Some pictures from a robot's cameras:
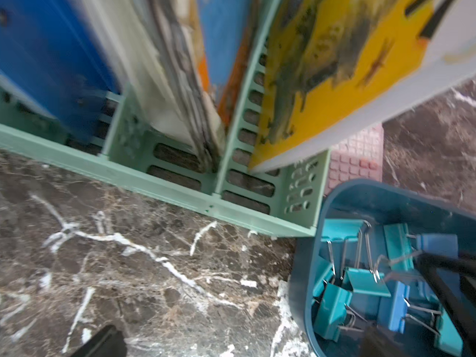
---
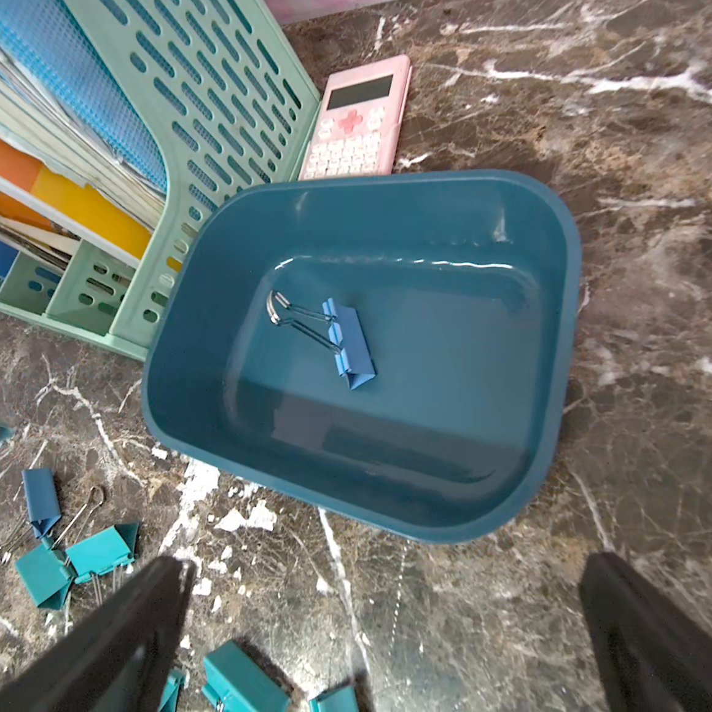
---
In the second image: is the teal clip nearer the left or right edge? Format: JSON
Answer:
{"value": "left"}
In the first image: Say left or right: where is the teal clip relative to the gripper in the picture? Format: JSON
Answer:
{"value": "right"}
